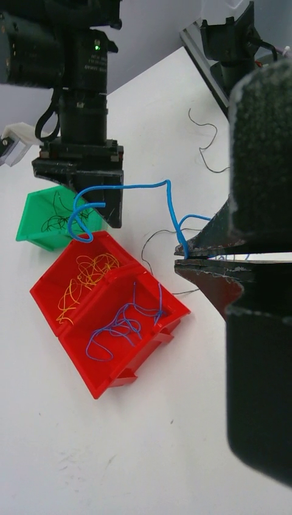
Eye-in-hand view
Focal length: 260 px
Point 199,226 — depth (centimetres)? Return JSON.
{"result_cm": 48.1}
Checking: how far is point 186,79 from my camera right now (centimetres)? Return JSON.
{"result_cm": 63.0}
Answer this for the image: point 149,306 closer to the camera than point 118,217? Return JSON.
{"result": false}
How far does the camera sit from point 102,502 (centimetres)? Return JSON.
{"result_cm": 39.1}
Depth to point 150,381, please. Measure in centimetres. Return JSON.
{"result_cm": 42.2}
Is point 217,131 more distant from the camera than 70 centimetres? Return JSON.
{"result": false}
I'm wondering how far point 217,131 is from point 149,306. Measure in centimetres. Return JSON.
{"result_cm": 37.7}
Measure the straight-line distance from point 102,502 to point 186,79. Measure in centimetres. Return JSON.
{"result_cm": 84.5}
